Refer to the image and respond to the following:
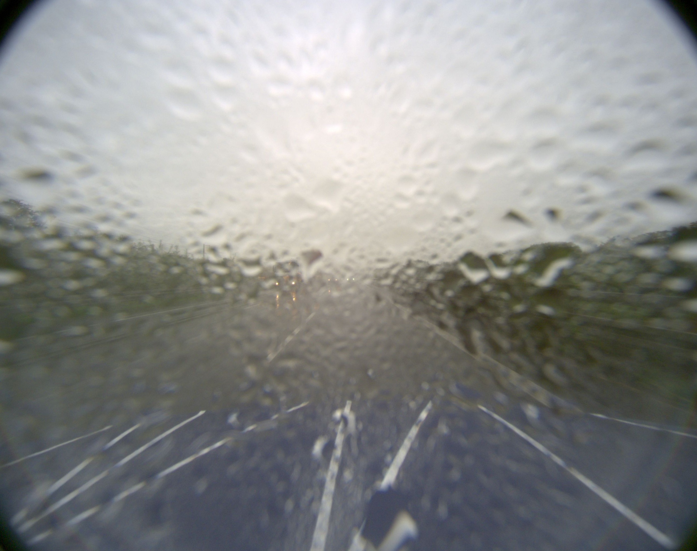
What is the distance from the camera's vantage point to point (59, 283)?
47.1ft

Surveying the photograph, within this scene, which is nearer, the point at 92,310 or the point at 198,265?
the point at 92,310

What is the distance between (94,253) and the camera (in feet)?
61.8

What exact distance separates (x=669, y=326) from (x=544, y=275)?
1.99 meters

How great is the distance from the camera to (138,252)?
22337 mm

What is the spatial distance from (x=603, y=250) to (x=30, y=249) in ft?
179

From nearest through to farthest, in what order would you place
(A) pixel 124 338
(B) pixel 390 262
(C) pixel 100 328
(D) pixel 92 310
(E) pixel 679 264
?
(B) pixel 390 262, (A) pixel 124 338, (C) pixel 100 328, (D) pixel 92 310, (E) pixel 679 264

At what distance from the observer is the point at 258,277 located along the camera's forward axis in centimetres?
4470

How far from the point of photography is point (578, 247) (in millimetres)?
36287

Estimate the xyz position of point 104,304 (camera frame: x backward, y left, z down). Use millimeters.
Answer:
(-12116, 12162, 1281)

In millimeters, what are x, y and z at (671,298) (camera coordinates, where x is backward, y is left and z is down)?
(-5640, -7398, 474)

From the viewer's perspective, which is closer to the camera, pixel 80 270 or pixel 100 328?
pixel 100 328

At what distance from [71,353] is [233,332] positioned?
3.39 m

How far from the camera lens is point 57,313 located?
34.7 feet

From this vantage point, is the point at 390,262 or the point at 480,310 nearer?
the point at 390,262

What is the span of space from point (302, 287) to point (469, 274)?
154 feet

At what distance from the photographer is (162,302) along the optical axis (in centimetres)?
1612

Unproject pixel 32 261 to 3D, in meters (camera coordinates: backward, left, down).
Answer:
(-14.27, 18.48, -0.97)

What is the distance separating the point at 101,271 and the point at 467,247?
22414 mm

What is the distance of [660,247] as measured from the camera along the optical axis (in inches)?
999

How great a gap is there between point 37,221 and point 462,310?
326 ft

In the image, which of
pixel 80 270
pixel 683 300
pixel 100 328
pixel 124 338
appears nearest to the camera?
pixel 683 300

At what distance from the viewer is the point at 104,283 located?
15.4m
